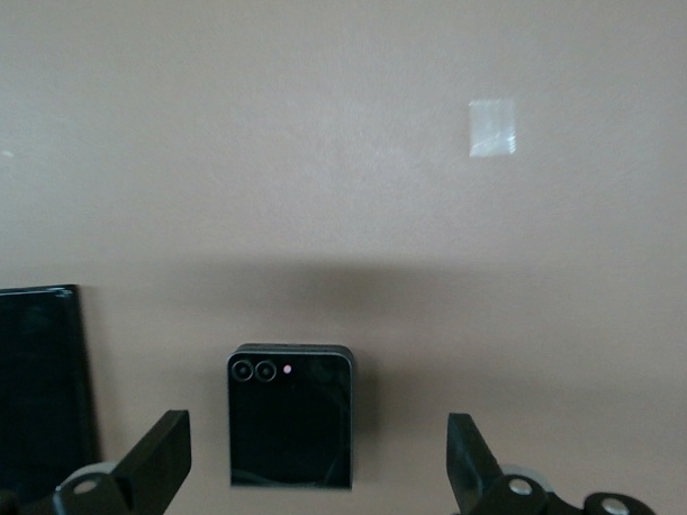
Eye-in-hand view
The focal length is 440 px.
- foreground pick, the long slim black slab located at (32, 388) vs the spot at pixel (162, 423): spot at pixel (162, 423)
- depth at the spot at pixel (125, 330) (centimetres): 26.4
- measured distance the small squarish black flip phone located at (290, 416) to the long slim black slab located at (32, 388) (centimetres): 16.1
